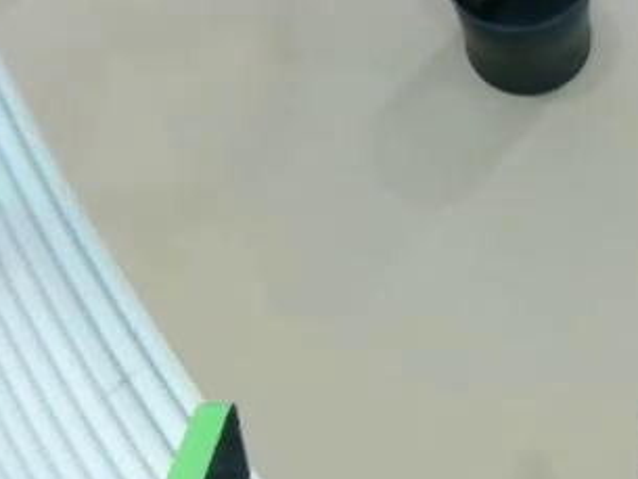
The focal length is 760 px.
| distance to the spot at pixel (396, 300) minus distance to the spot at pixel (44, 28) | -134 mm |
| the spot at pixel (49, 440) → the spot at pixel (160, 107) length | 354 mm |
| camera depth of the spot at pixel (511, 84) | 450 mm |
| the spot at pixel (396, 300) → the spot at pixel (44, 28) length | 377 mm |
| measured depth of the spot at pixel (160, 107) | 545 mm |
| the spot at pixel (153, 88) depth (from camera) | 549 mm |
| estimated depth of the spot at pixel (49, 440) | 689 mm |
